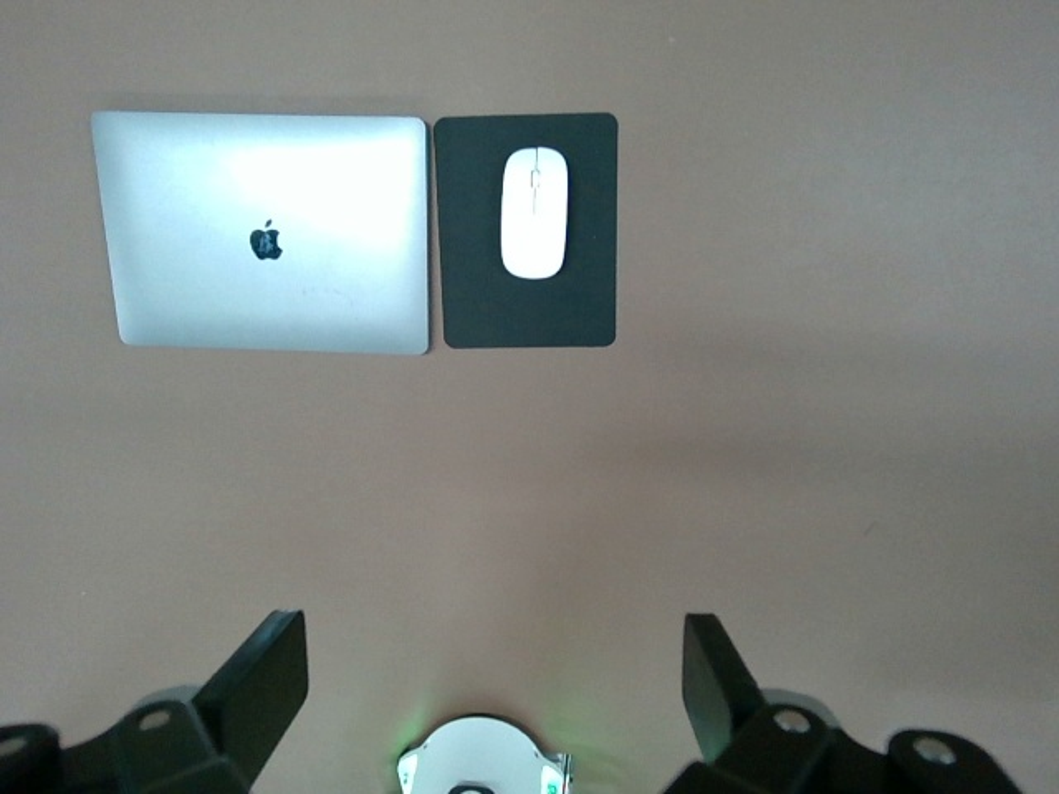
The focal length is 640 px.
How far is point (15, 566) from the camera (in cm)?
68.8
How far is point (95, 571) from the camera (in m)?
0.687
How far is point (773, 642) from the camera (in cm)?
68.6
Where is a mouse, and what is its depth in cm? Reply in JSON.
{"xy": [535, 172], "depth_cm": 57.3}
